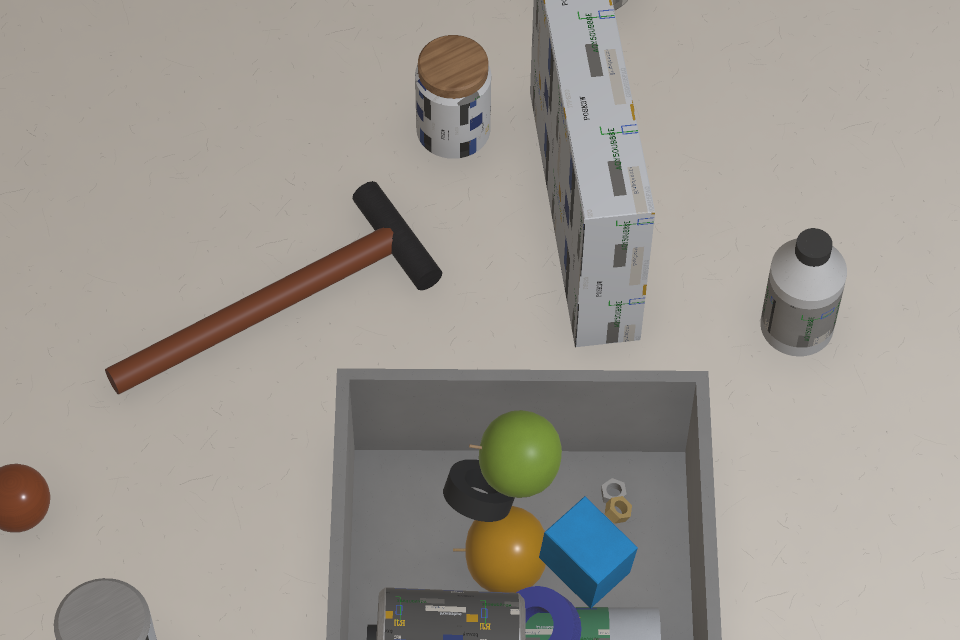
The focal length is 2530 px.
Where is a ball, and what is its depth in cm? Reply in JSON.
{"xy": [22, 498], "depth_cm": 205.9}
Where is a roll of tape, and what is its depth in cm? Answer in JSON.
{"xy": [471, 498], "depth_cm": 200.4}
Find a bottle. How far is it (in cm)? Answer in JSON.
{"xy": [803, 294], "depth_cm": 211.7}
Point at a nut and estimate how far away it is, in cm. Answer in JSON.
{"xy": [621, 506], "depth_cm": 210.0}
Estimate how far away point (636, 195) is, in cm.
204.2
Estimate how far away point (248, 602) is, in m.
2.07
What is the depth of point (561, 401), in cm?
207.0
